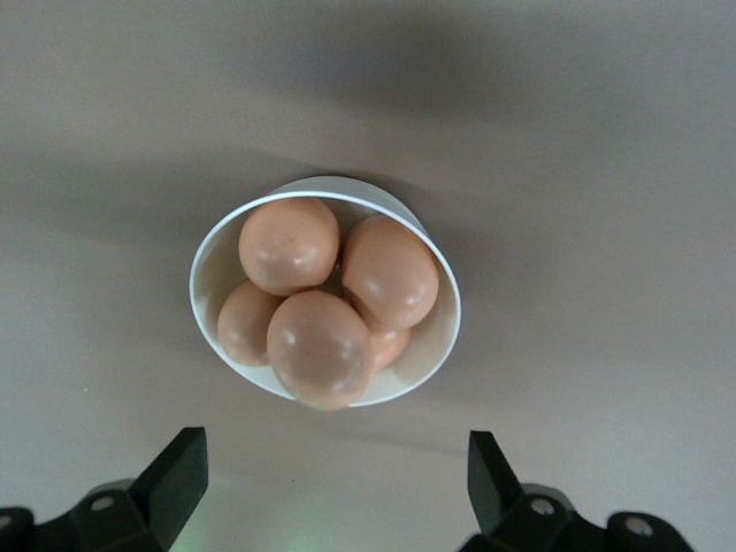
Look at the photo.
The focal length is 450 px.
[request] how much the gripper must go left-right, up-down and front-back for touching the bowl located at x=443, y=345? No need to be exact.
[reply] 4 centimeters to the right / 2 centimeters up / 5 centimeters forward
